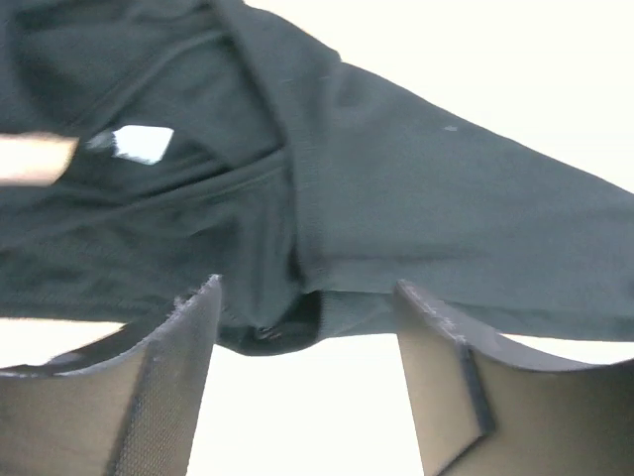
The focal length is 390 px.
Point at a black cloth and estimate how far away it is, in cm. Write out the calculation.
Location: (311, 182)
Opposite edges: (317, 41), (317, 340)
Apparent span = 340 - 41 = 299 px
Physical span: about 15.7 cm
Distance = focal length * physical span / apparent span = 390 * 15.7 / 299 = 20.5 cm
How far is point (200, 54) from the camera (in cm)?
18.0
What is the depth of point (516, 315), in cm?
30.9
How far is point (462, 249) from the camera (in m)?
0.27
